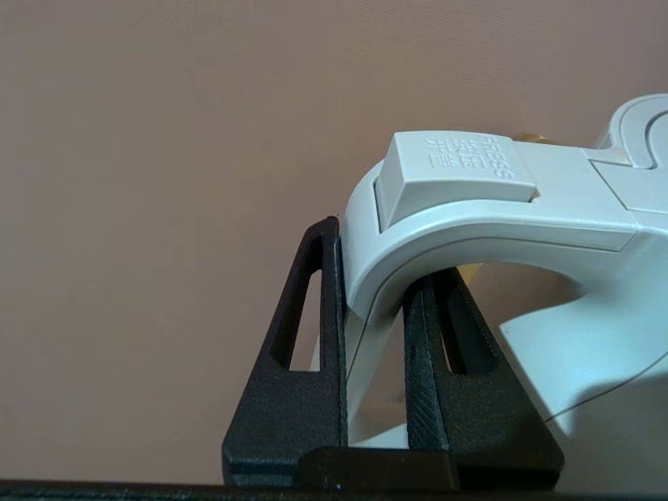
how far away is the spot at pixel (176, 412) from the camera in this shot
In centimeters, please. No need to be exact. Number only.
40
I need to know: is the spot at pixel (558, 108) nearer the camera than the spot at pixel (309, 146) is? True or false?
False.
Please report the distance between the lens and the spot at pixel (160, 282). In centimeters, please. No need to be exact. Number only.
33
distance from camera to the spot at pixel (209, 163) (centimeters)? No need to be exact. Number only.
30
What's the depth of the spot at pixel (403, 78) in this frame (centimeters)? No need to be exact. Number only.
31
